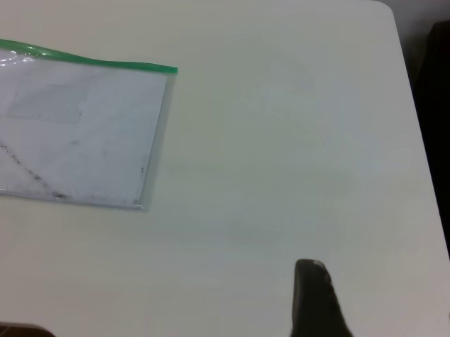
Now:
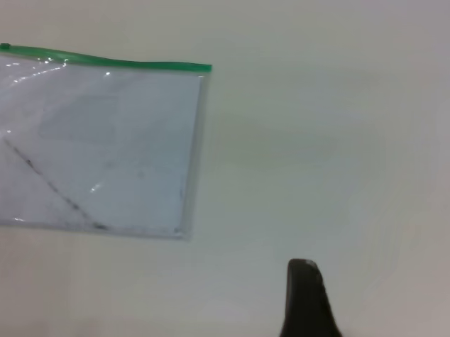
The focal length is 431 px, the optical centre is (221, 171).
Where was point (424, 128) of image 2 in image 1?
[361, 129]
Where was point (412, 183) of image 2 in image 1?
[351, 172]
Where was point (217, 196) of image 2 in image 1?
[176, 175]
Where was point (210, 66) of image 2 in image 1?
[176, 68]
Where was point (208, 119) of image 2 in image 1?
[171, 111]
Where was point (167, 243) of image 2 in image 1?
[125, 213]
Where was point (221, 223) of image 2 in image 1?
[179, 198]
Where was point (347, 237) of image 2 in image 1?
[294, 214]
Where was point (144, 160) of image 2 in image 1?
[108, 141]
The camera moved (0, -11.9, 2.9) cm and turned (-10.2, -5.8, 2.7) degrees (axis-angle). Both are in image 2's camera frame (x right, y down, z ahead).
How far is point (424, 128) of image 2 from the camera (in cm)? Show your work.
Match in image 1: (361, 129)
Lens distortion: small
Corrected for the turn = (361, 129) rotated by (10.2, 5.8, -2.7) degrees = (413, 38)
Parallax in y = 38 − 128 = -90 px
Pixels from centre = 38 − 171 = -133 px
Depth = (focal length × move down − pixels from centre × move ahead) ÷ parallax = (431 × (-11.9) − (-133) × 2.9) ÷ (-90) = (-5128.9 − (-385.7)) ÷ (-90) = -4743.2 ÷ (-90) = 52.7 cm
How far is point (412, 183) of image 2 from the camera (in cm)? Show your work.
Match in image 1: (351, 172)
Lens distortion: small
Corrected for the turn = (351, 172) rotated by (10.2, 5.8, -2.7) degrees = (401, 85)
Parallax in y = 85 − 183 = -98 px
Pixels from centre = 85 − 171 = -86 px
Depth = (focal length × move down − pixels from centre × move ahead) ÷ parallax = (431 × (-11.9) − (-86) × 2.9) ÷ (-98) = (-5128.9 − (-249.4)) ÷ (-98) = -4879.5 ÷ (-98) = 49.8 cm
